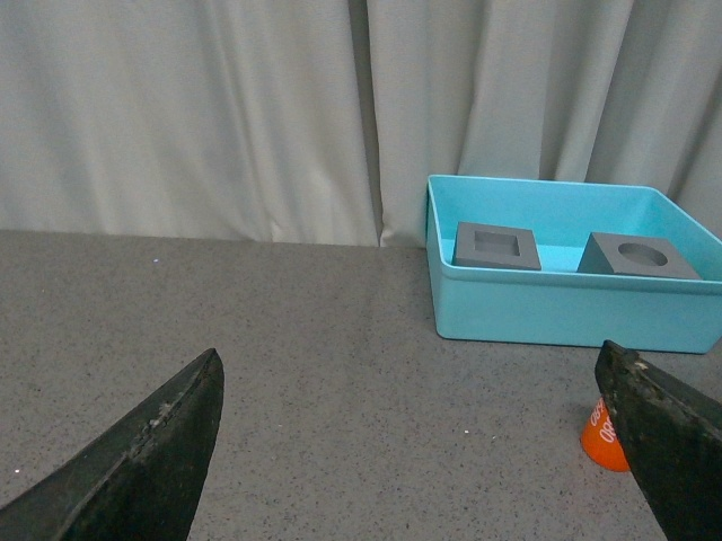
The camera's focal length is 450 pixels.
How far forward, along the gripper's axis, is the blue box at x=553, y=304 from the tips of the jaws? 0.305 m
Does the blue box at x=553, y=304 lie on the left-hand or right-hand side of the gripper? Right
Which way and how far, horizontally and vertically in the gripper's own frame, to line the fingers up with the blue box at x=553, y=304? Right: 0.189 m, down: 0.188 m
